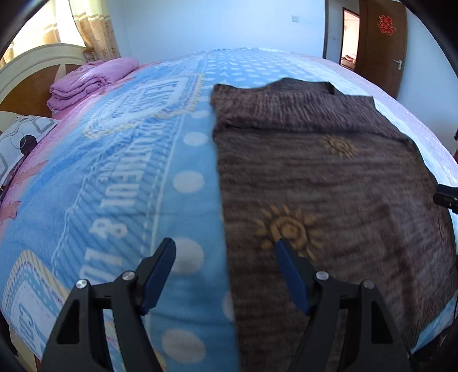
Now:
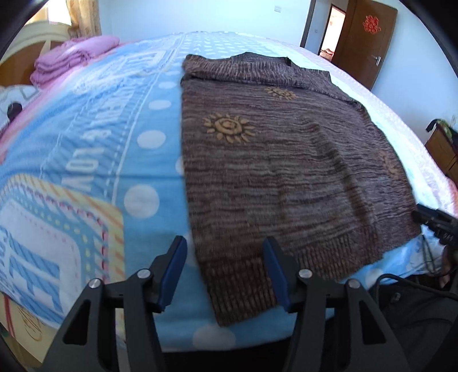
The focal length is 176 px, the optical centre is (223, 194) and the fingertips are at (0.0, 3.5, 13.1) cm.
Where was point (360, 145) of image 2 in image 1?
[420, 215]
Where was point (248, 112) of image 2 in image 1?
[310, 195]
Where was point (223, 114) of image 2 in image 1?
[280, 207]
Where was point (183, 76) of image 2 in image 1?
[215, 125]
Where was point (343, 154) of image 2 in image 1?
[407, 241]
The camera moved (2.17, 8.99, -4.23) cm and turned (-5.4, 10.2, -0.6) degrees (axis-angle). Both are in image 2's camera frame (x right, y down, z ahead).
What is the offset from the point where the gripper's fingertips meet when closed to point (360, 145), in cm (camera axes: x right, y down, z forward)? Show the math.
Same point in image 1: (420, 215)
Lens distortion: too large to triangulate
Depth ~ 19.5 cm
Right of the camera ~ 20.4 cm
Down from the camera ~ -7.3 cm
Offset = (right, down, depth) - fingertips = (20.4, -7.3, 19.5) - (0.0, 3.5, 13.1) = (20.4, -10.8, 6.4) cm
Between the fingers? no
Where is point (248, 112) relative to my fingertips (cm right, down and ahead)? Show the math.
Same point in image 1: (310, 195)
Lens distortion: too large to triangulate
Depth ~ 19.9 cm
Right of the camera ~ 3.0 cm
Down from the camera ~ -10.3 cm
Offset = (right, down, depth) - fingertips = (3.0, -10.3, 19.9) - (0.0, 3.5, 13.1) = (3.0, -13.8, 6.8) cm
Between the fingers? no
